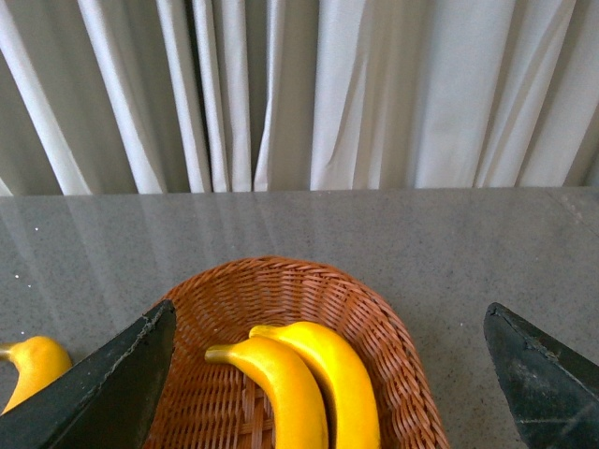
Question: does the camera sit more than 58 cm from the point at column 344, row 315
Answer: no

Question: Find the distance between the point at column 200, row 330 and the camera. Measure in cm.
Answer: about 36.5 cm

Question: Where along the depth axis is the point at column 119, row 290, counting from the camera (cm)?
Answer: about 45.5 cm

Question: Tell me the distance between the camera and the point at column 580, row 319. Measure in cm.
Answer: about 40.2 cm

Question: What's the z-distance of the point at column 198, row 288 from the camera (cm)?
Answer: about 36.5 cm

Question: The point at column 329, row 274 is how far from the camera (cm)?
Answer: about 36.9 cm

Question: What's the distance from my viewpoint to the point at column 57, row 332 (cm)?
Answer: about 40.0 cm

